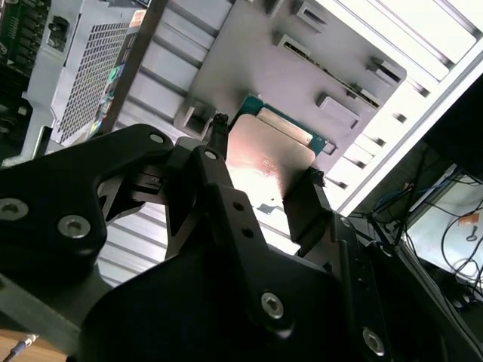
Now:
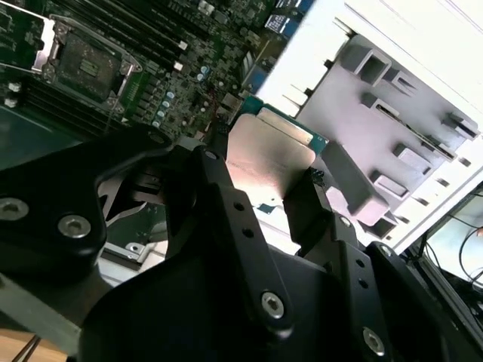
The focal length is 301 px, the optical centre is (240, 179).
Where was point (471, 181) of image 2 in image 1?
[409, 139]
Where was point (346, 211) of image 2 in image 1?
hidden
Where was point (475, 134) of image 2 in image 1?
[399, 79]
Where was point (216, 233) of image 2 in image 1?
on the gripper
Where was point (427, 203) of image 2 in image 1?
[364, 165]
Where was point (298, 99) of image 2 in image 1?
[204, 41]
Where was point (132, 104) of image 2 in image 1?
[15, 43]
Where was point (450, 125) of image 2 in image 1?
[374, 70]
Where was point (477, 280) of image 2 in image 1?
[460, 272]
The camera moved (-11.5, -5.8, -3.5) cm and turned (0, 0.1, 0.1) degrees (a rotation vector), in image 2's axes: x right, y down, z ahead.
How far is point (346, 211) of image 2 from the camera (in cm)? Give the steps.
Same point in image 1: hidden, so can't triangulate
Estimated depth ≈ 45.2 cm
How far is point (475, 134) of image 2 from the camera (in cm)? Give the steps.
Same point in image 1: (399, 79)
Lens distortion: small
Corrected for the turn = (399, 79) rotated by (0, -0.1, -0.1) degrees = (398, 79)
Parallax in x = 398 - 475 = -77 px
Pixels from centre = 398 - 240 = 158 px
Depth = (focal length * move right - pixels from centre * move ahead) / parallax = (301 * (-11.5) - 158 * (-3.5)) / (-77) = (-3461.5 - (-553)) / (-77) = -2908.5 / (-77) = 37.8 cm
